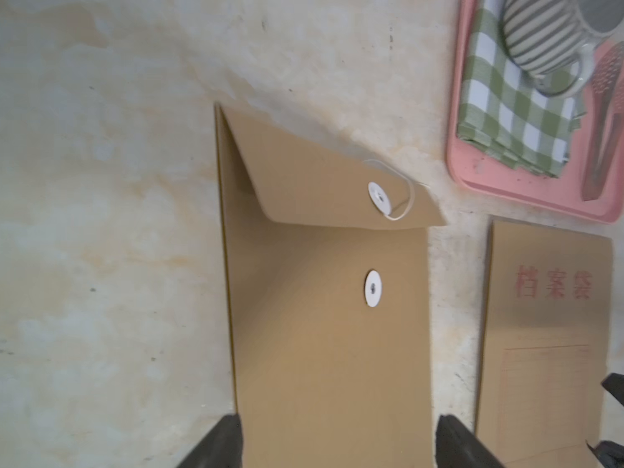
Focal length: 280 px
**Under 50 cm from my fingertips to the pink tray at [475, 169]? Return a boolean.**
true

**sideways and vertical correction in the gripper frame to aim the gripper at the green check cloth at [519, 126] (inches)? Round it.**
right: 8 in, up: 3 in

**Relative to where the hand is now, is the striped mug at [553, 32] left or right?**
right

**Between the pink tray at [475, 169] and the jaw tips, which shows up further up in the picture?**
the pink tray at [475, 169]

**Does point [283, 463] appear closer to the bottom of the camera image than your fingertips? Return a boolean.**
true

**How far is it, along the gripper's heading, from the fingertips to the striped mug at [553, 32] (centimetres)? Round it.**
about 26 cm

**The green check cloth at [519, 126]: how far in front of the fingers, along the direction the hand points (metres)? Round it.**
about 0.29 m

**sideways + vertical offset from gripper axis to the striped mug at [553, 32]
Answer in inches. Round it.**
right: 8 in, up: 6 in

